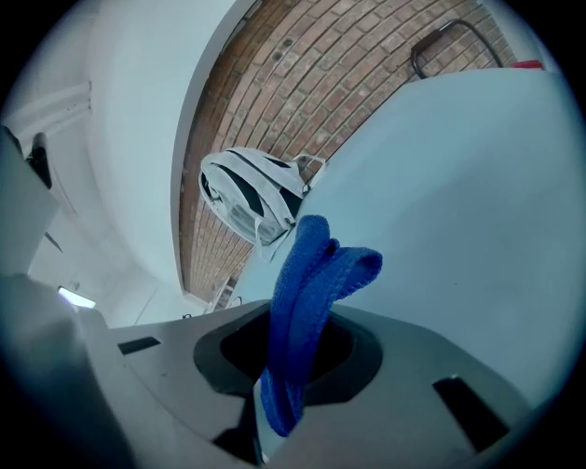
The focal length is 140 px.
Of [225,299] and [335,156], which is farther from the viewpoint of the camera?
[225,299]

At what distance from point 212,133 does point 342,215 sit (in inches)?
30.31

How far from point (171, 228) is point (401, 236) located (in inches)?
56.56

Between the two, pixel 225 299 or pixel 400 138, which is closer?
pixel 400 138

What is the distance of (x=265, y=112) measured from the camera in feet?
1.60

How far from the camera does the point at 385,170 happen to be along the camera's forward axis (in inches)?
8.03

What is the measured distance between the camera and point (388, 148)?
22.4 cm

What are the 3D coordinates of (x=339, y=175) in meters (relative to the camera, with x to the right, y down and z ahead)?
(0.130, -0.164, 0.366)

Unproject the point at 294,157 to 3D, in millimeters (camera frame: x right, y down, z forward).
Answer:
(9, -360, 606)

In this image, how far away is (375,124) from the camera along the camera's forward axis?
0.34 m

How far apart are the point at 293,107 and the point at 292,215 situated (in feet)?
1.50

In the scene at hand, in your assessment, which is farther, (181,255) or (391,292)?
(181,255)

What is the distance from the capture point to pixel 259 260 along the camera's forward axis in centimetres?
58.6

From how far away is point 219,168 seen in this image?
404mm

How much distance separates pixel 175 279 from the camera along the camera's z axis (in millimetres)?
2002

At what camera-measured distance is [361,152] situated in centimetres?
32.6

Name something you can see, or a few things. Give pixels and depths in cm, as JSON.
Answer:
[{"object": "folded cloth", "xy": [309, 295], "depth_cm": 7.9}]

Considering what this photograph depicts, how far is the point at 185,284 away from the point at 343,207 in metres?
3.51
